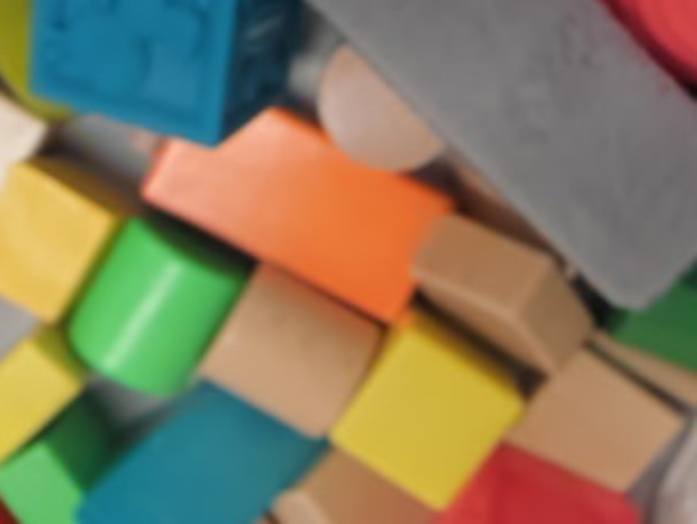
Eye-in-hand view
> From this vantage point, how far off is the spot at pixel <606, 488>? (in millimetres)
378 mm
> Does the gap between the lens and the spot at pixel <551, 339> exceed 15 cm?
yes
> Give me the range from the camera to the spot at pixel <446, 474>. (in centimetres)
35.8 cm
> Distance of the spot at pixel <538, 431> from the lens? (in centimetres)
37.3 cm
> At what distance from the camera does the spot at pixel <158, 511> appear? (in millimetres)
365 mm
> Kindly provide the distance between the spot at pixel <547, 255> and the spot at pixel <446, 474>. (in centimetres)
7.5 cm
